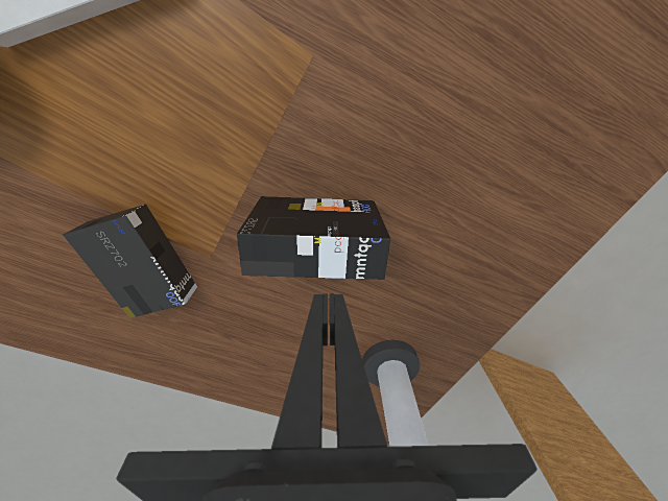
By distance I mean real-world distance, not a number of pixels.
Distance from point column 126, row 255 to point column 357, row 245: 10.5 inches
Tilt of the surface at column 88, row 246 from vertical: 90°
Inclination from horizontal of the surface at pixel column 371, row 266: 0°
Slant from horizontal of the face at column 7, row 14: 0°
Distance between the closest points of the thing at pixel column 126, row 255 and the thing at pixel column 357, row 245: 4.7 inches
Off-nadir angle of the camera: 28°
